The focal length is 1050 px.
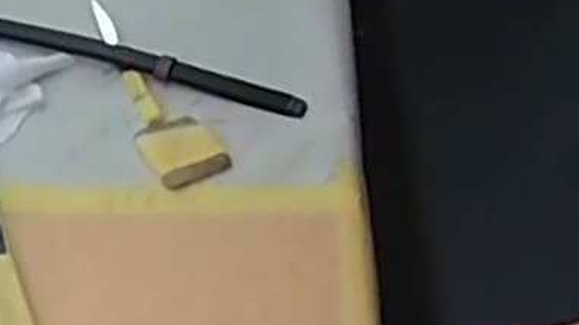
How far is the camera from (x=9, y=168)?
2.060 ft

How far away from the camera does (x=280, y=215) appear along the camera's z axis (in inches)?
23.95

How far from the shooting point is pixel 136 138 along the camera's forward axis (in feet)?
2.156

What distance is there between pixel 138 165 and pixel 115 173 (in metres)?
0.015

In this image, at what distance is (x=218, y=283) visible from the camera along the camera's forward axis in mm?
565

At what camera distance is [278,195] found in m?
0.619

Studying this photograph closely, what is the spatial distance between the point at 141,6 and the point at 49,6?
10.1 centimetres

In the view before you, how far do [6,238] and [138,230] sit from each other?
0.075 m

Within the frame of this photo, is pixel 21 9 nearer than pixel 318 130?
No

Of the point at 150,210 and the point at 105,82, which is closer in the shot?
the point at 150,210

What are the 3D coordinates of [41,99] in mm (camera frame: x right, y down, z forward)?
(-165, -42, 689)

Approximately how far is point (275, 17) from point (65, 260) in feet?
1.033

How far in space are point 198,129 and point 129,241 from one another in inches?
4.08

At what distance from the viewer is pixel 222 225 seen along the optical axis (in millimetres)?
596

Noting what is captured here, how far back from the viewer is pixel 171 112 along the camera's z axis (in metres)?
0.685

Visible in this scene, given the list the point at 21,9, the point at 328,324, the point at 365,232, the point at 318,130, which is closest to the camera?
the point at 328,324

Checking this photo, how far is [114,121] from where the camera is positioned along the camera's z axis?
0.669m

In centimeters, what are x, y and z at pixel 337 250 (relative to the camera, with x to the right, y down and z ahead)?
(2.7, 4.9, 58.9)

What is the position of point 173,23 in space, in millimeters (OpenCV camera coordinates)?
(-99, -118, 887)

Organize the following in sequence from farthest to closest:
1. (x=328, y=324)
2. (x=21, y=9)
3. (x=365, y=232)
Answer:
(x=21, y=9), (x=365, y=232), (x=328, y=324)

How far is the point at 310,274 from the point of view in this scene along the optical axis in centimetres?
57.3

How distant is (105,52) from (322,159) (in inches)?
7.10

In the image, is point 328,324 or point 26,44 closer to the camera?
point 328,324
